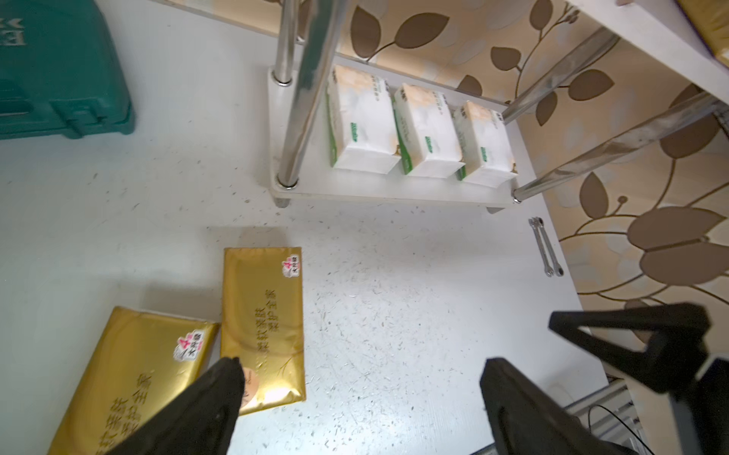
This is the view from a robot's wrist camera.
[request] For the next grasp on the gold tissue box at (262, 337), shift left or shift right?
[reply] Should be left.
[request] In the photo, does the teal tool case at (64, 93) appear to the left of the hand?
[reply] yep
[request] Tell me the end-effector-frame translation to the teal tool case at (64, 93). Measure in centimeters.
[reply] It's 31.5 cm left, 8.5 cm up and 23.7 cm forward.
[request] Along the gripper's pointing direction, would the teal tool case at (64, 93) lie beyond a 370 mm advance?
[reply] nope
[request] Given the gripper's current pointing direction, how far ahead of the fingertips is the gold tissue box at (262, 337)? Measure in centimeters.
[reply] 12.0 cm in the pointing direction.
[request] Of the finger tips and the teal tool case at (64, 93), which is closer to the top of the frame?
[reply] The teal tool case at (64, 93) is nearer the top of the frame than the finger tips.
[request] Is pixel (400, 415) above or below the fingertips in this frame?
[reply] In the frame, pixel (400, 415) is below the fingertips.
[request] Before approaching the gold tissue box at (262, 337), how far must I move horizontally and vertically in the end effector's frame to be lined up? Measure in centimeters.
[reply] It's 10.2 cm left and 12.1 cm down.
